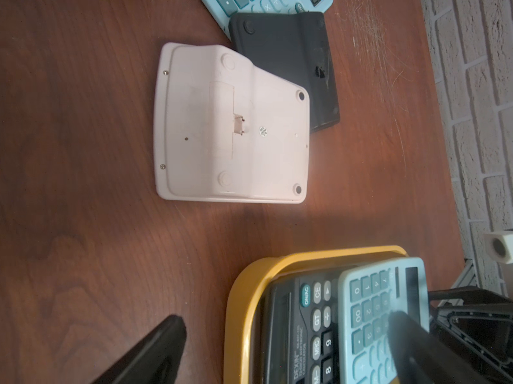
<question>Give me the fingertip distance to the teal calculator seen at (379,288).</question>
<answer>13.1 cm</answer>
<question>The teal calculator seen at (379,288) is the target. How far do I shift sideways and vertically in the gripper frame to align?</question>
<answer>right: 8.2 cm, then down: 6.7 cm</answer>
